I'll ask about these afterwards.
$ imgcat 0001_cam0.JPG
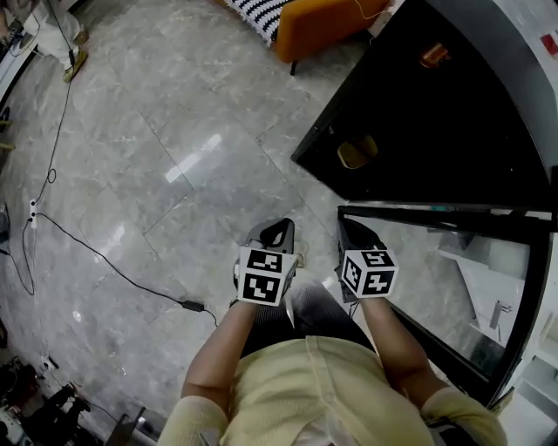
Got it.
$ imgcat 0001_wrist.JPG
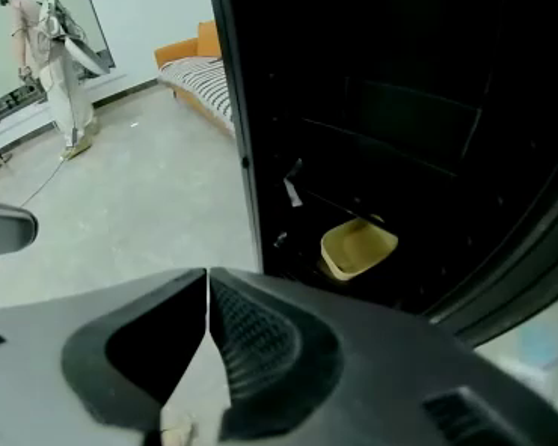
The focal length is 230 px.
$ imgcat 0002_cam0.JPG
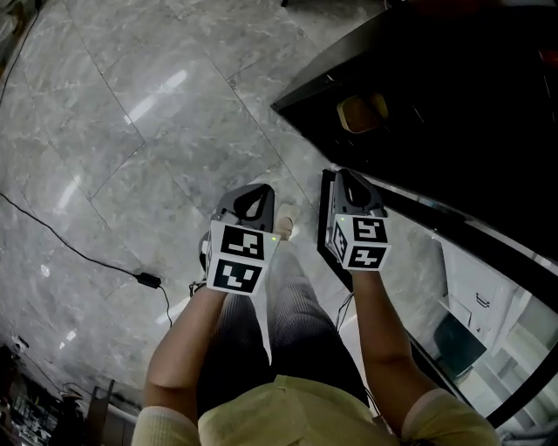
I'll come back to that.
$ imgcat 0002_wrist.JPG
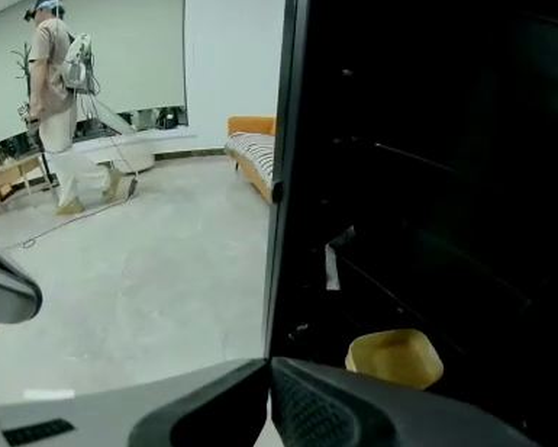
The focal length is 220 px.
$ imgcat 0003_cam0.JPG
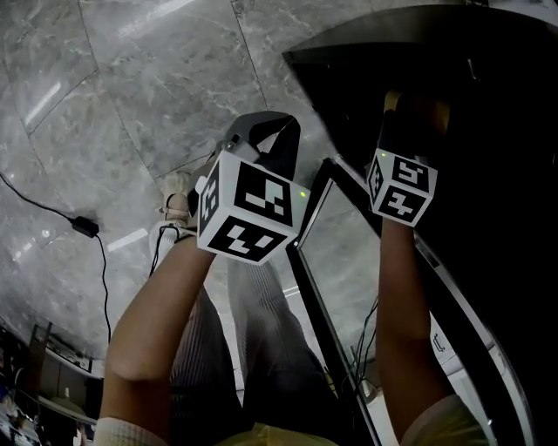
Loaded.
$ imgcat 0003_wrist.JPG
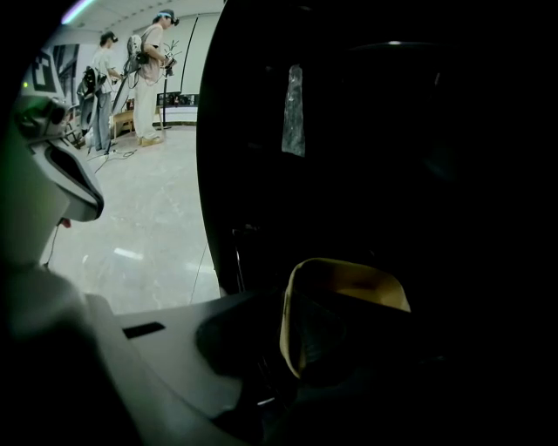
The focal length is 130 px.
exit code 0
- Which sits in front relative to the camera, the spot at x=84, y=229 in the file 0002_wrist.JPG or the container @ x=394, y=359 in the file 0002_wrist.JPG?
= container @ x=394, y=359 in the file 0002_wrist.JPG
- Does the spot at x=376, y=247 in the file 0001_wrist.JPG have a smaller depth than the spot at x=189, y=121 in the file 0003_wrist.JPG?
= yep
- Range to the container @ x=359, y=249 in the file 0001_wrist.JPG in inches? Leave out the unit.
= 21.8
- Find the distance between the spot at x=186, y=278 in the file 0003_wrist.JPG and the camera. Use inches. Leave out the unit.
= 13.2
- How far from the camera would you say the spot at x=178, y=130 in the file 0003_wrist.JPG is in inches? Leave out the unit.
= 62.1
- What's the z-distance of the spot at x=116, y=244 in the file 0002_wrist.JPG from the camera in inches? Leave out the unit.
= 38.7
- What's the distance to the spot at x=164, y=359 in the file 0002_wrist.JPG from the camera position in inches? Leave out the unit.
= 20.6
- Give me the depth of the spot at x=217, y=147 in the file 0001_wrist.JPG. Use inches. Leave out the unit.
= 50.3
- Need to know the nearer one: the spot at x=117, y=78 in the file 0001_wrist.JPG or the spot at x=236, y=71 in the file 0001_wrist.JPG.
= spot at x=236, y=71 in the file 0001_wrist.JPG
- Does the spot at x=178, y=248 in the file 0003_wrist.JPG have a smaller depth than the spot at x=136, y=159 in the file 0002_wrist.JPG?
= yep
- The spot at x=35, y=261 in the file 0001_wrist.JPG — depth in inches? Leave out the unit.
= 28.8
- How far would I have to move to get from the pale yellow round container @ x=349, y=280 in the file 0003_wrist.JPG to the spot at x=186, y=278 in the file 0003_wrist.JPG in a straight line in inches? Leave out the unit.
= 17.3
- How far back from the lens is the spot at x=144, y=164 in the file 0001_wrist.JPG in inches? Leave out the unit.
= 46.9
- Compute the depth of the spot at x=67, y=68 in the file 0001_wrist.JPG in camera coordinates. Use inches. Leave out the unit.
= 39.0
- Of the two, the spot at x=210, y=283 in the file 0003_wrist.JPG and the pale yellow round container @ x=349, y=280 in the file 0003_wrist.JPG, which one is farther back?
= spot at x=210, y=283 in the file 0003_wrist.JPG
